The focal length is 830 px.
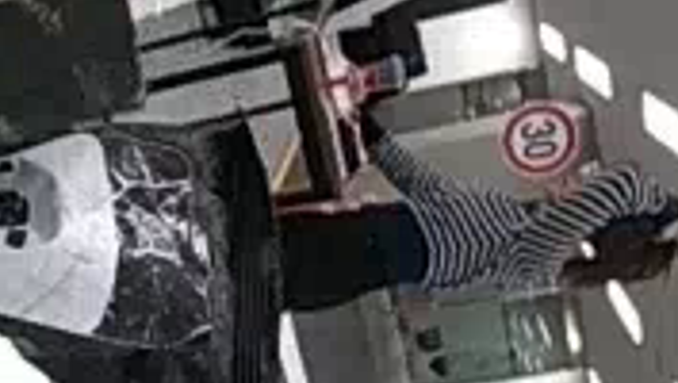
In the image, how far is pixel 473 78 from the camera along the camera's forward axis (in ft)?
22.525

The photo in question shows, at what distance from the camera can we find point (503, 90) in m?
6.820

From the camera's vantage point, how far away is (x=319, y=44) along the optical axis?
1.861 meters

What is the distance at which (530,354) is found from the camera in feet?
23.202

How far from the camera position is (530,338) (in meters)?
7.067

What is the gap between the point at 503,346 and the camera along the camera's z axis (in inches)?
280.43
